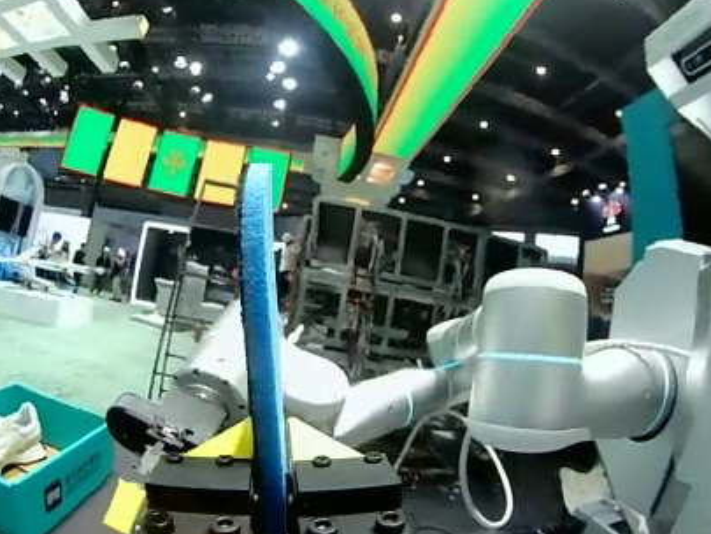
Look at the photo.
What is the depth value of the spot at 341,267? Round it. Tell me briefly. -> Estimated at 2.4 metres.
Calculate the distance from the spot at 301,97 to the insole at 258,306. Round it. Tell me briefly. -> It's about 6.9 metres.
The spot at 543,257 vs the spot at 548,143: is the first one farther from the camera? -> No
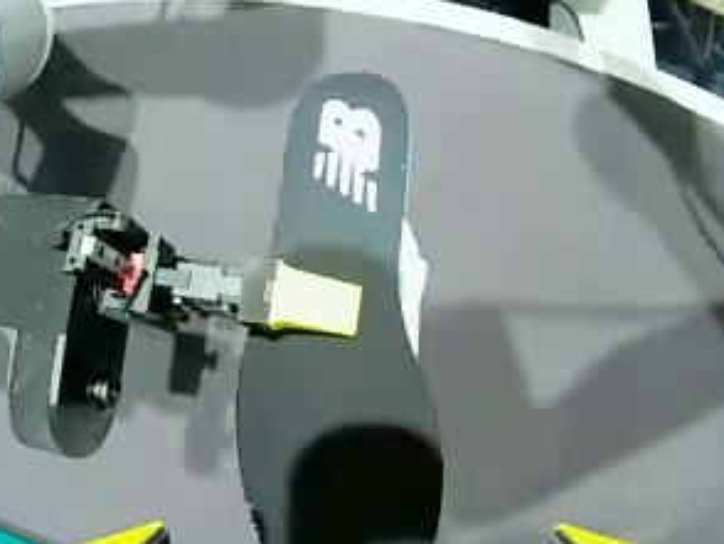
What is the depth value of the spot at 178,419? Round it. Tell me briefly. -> Estimated at 0.4 metres.
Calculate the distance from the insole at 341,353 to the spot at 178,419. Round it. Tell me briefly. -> It's about 0.3 metres.
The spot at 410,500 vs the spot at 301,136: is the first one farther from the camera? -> No
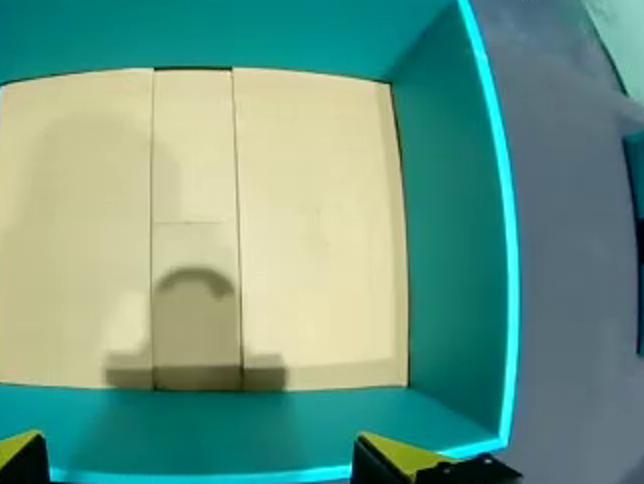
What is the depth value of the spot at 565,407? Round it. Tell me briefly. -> Estimated at 0.4 metres.
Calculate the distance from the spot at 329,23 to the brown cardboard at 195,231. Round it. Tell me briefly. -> It's about 0.2 metres.
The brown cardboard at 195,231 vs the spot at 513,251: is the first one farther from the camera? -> Yes
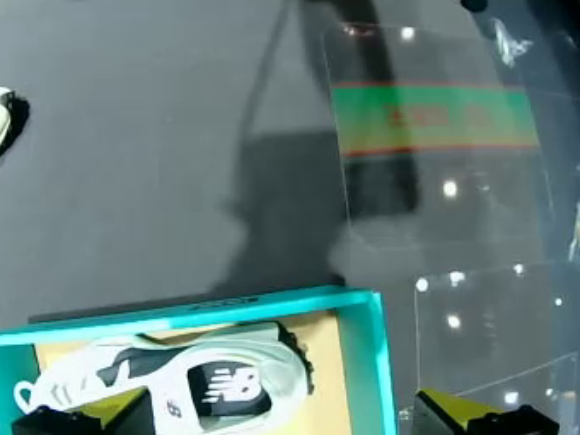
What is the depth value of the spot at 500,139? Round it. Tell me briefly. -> Estimated at 0.4 metres.
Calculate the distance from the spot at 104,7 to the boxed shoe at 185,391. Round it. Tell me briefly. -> It's about 0.5 metres.
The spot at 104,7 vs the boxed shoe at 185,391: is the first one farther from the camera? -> Yes
